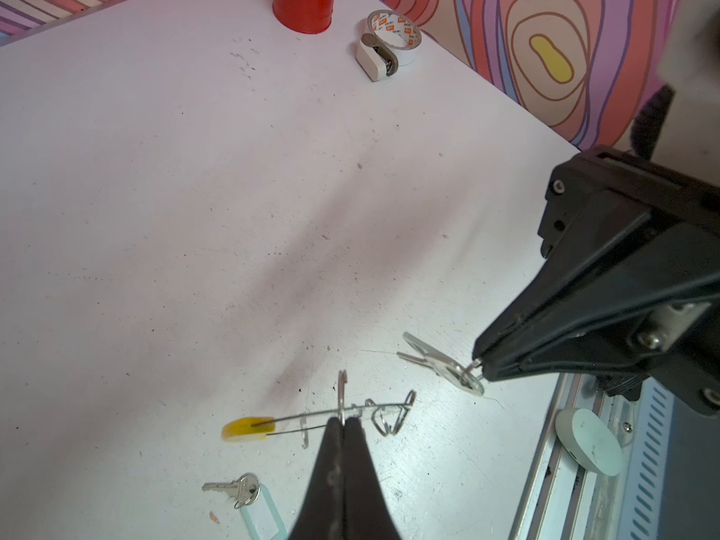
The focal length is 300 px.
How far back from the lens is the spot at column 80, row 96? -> 31.7 cm
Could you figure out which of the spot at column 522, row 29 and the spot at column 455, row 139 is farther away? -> the spot at column 522, row 29
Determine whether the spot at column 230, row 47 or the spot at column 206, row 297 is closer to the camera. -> the spot at column 206, row 297
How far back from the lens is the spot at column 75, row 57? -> 33.3 cm
